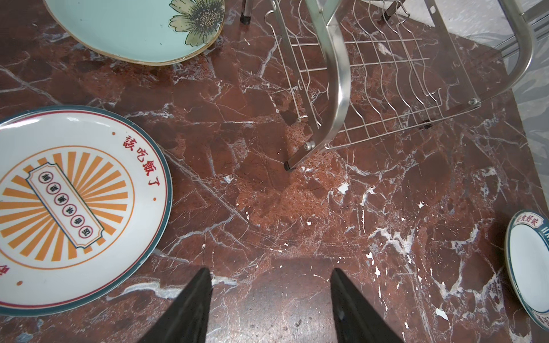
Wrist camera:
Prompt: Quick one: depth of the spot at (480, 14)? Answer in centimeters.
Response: Around 48 cm.

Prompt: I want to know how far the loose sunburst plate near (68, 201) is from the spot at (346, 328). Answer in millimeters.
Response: About 262 mm, straight-line.

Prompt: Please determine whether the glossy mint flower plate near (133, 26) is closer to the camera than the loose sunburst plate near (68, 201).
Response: nope

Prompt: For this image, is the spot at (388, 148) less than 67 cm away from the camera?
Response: yep

